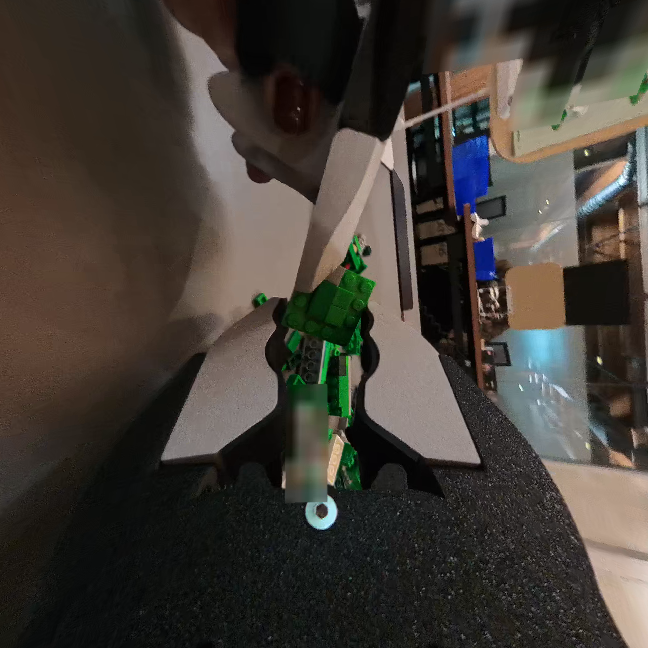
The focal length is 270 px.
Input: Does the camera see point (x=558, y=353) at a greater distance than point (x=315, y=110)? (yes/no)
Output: Yes.
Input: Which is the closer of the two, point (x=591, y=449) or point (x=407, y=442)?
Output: point (x=407, y=442)
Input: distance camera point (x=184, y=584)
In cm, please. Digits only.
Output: 4.1
